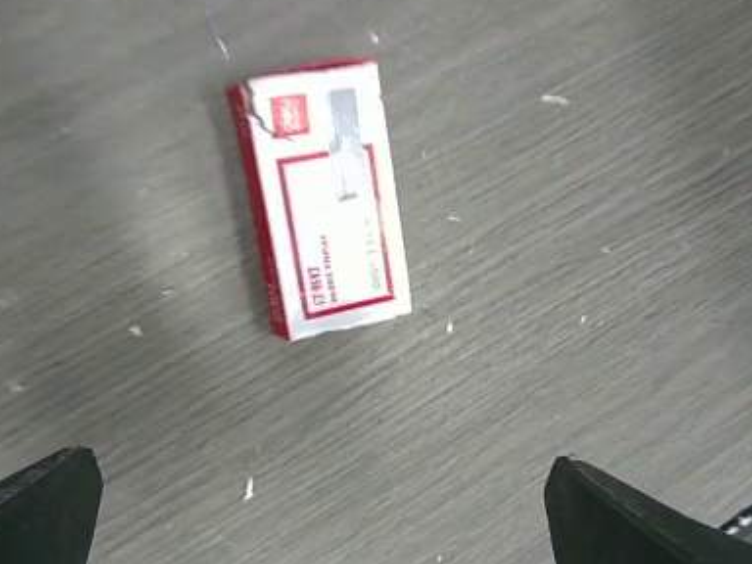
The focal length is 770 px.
Q1. How far off is the red-and-white box from whoever took this picture in metres? Roughly is fine.
A1. ~0.20 metres

Q2. Grasp planning: width of the red-and-white box in metres? Roughly is fine.
A2. ~0.04 metres

Q3. What would a ruler say the red-and-white box is, lengthwise in metres? Roughly is fine.
A3. ~0.07 metres

